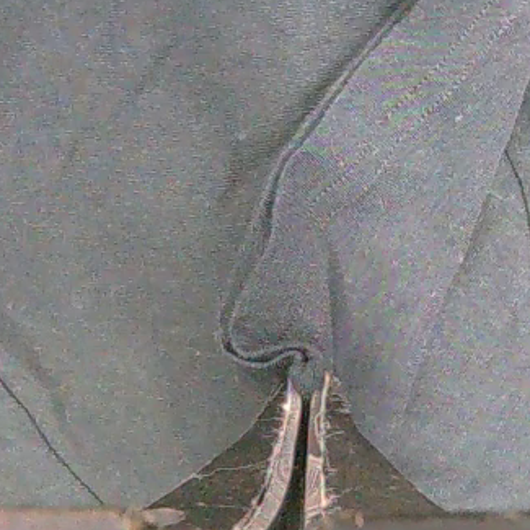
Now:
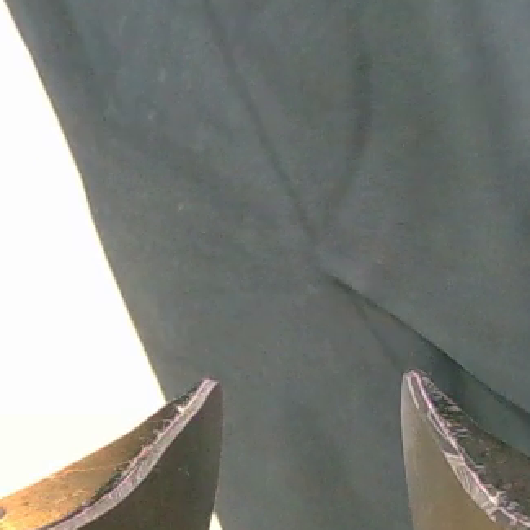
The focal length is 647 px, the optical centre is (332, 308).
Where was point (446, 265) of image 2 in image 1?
hidden
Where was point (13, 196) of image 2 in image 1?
out of view
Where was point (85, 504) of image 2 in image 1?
on the gripper
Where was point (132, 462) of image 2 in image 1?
on the gripper
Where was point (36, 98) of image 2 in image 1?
out of view
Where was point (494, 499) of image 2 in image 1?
on the gripper
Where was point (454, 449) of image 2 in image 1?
on the gripper
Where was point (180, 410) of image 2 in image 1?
on the gripper
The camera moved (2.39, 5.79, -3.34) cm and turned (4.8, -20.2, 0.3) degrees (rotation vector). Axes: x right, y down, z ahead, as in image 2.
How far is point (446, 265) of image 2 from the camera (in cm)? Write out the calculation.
Match in image 1: hidden, so can't triangulate
Depth ~ 19.8 cm
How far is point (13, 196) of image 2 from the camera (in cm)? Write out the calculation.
Match in image 1: out of view, so can't triangulate
Depth ~ 24.5 cm
